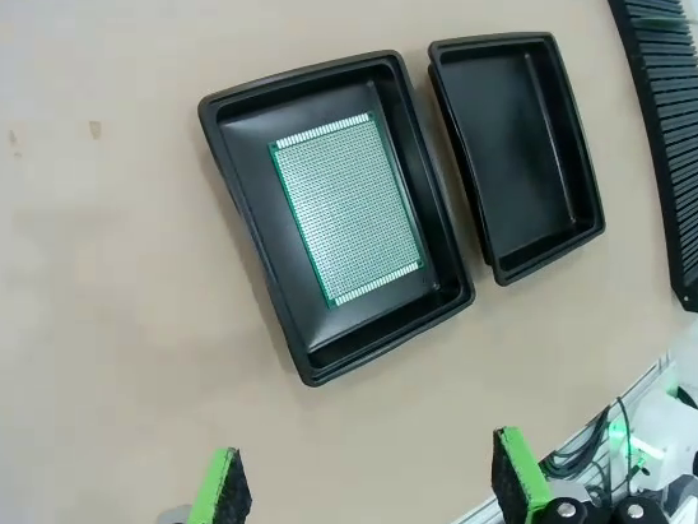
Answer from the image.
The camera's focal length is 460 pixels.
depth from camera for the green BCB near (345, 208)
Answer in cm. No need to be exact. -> 31 cm.
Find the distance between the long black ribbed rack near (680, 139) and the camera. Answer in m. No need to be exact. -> 0.45 m.
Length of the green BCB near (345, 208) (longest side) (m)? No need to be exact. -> 0.12 m.
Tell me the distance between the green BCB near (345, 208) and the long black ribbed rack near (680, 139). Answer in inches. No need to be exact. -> 17 in.
